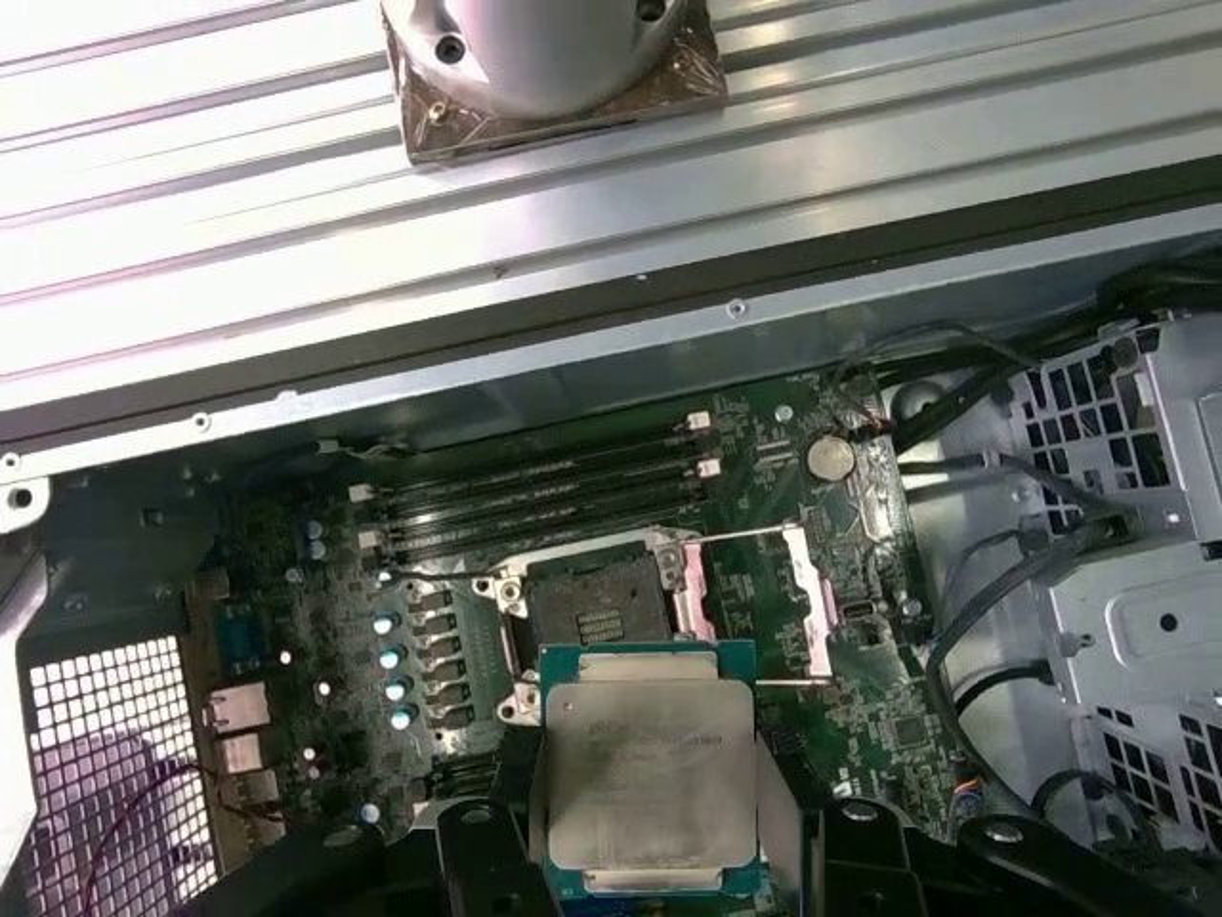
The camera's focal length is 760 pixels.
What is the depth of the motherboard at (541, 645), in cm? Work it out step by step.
Physical span ≈ 28.8 cm
Endpoints: (244, 683), (922, 597)
Span in pixels = √((922 − 244)² + (683 − 597)²) = 683 px
Depth = focal length × physical span ÷ span in pixels = 760 × 28.8 ÷ 683 = 32.0 cm
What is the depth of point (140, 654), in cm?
27.5
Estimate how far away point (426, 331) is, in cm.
19.0
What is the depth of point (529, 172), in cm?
37.3
